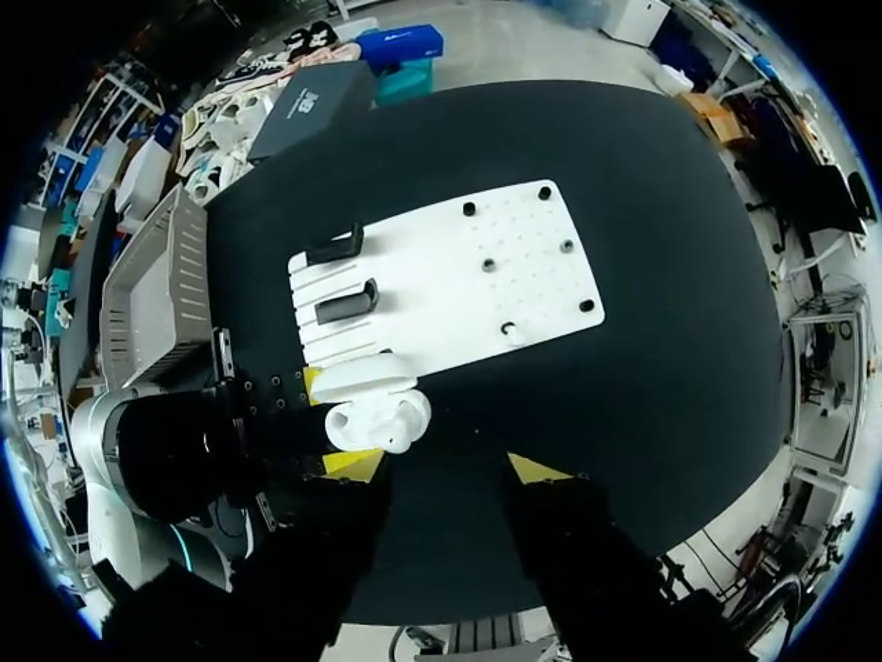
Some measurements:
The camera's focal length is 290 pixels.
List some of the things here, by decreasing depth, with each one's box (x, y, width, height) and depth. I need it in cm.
white pegboard: [289, 181, 316, 196]; 26.2 cm
black plastic part: [306, 223, 58, 43]; 25.4 cm
black plastic part: [316, 279, 63, 46]; 24.4 cm

